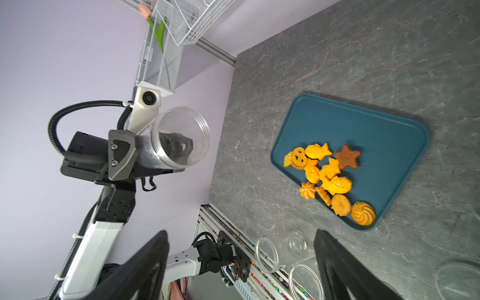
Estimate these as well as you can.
| gripper advance needed to reach the blue tray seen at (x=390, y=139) | 23.6 centimetres |
| the brown star offset from fingertips along pointing direction | 25.5 centimetres |
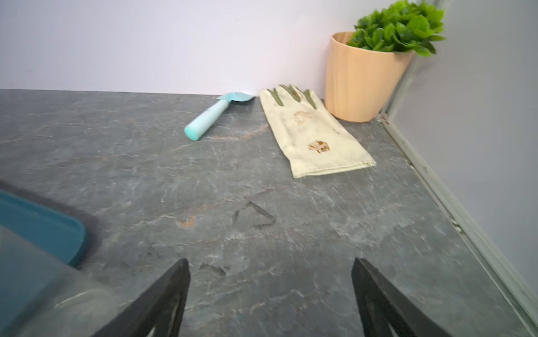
| gripper advance needed to reach the blue tray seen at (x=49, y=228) | 8.5 centimetres |
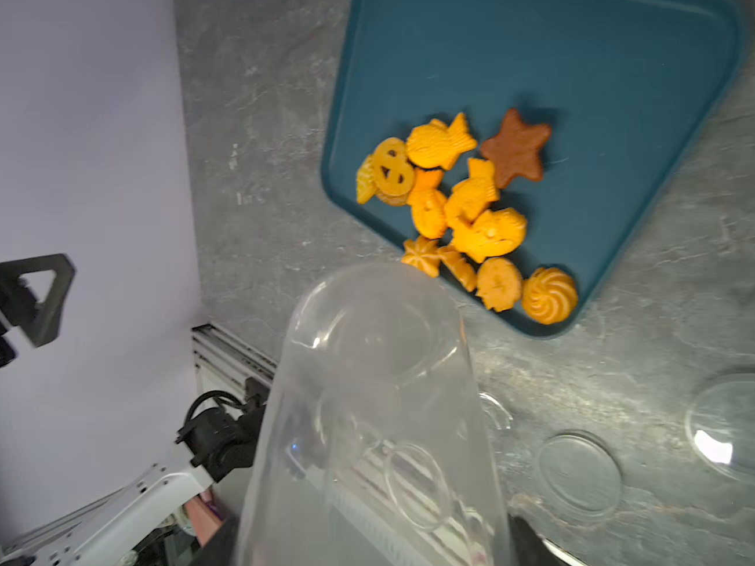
| gripper advance needed to reach the blue tray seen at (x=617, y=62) | 23.4 centimetres |
